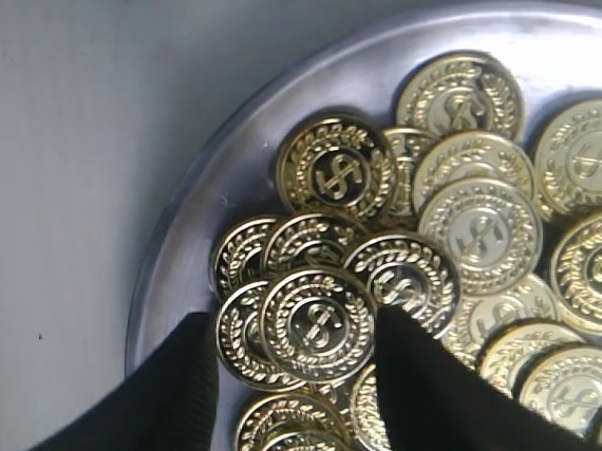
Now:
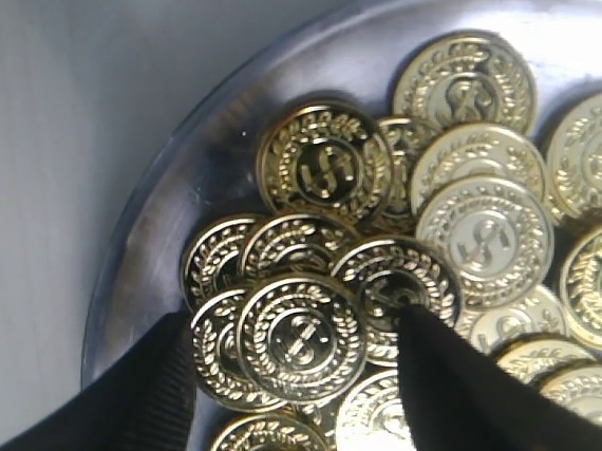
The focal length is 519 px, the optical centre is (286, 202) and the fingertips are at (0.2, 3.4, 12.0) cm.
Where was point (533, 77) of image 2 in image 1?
[520, 90]
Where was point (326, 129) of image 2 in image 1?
[338, 139]
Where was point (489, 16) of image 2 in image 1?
[480, 38]
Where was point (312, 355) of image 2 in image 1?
[327, 339]
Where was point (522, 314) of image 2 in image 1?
[516, 300]
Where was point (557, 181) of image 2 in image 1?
[544, 181]
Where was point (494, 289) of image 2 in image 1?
[490, 278]
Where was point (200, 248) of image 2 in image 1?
[227, 245]
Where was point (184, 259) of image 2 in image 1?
[213, 255]
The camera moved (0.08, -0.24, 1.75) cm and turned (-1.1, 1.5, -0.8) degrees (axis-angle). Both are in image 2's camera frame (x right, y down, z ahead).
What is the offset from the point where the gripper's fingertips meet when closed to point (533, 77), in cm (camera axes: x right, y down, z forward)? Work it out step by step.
Same point in image 1: (520, 90)
Lens distortion: small
Without the rotation = (520, 90) rotated by (1.1, -1.5, 0.8) degrees = (506, 84)
Shift in x = 506 - 533 = -27 px
Pixels from centre = 506 - 286 = 220 px
Depth = (focal length × move right - pixels from centre × move ahead) / shift = (519 × 0.08 - 220 × 1.75) / (-27) = (41.52 - 385) / (-27) = -343.48 / (-27) = 12.7 cm
Right of the camera = (x - centre x) × depth / focal length = (533 - 286) × 12.7 / 519 = 6.0 cm
Down from the camera = (y - centre y) × depth / focal length = (77 - 202) × 12.7 / 519 = -3.1 cm
From the fingertips = (right, down, depth) - fingertips = (6.0, -3.1, 12.7) - (0.2, 3.4, 12.0) = (5.8, -6.5, 0.7) cm
If I closed now, would that point be between the fingertips? no
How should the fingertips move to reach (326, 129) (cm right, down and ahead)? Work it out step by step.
Same point in image 1: (338, 139)
Lens distortion: small
Without the rotation = (338, 139) rotated by (1.1, -1.5, 0.8) degrees = (325, 130)
Shift in x = 325 - 326 = -1 px, too small to triangulate
Depth by eye ≈ 12.8 cm
Right of the camera = (x - centre x) × depth / focal length = (326 - 286) × 12.8 / 519 = 1.0 cm
Down from the camera = (y - centre y) × depth / focal length = (129 - 202) × 12.8 / 519 = -1.8 cm
From the fingertips = (right, down, depth) - fingertips = (1.0, -1.8, 12.8) - (0.2, 3.4, 12.0) = (0.8, -5.2, 0.8) cm
If I closed now, would that point be between the fingertips? no
